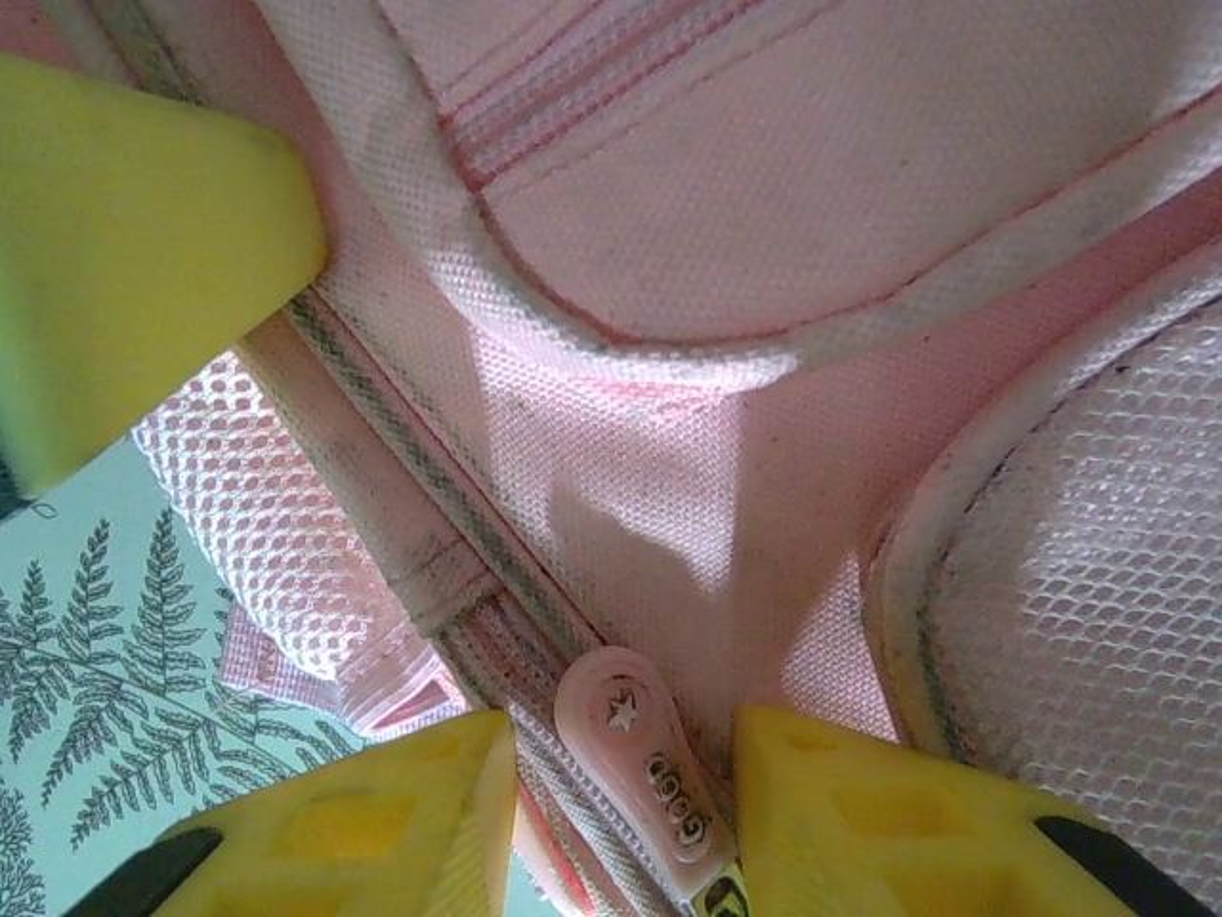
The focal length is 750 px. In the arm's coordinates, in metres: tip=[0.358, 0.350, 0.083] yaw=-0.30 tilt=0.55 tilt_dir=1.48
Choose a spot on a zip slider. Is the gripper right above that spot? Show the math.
Zip slider: at (617, 717)
Going straight down, the gripper lands at: (626, 742)
Offset right in the picture ~ -0.001 m
Offset up in the picture ~ 0.005 m
Picture right, in the arm's axes = (cos(yaw), sin(yaw)) = (cos(-0.30), sin(-0.30)) = (0.955, -0.296)
Picture up, in the arm's axes = (-sin(yaw), cos(yaw)) = (0.296, 0.955)
Move = offset right * picture right + offset up * picture up = -0.001 * (0.955, -0.296) + 0.005 * (0.296, 0.955) = (0.001, 0.005) m
New position = tip + move = (0.358, 0.350) + (0.001, 0.005) = (0.359, 0.355) m
Distance to move = sqrt(0.001**2 + 0.005**2) = 0.005 m
Lined up (within 0.02 m)? 0.005 < 0.02, so yes
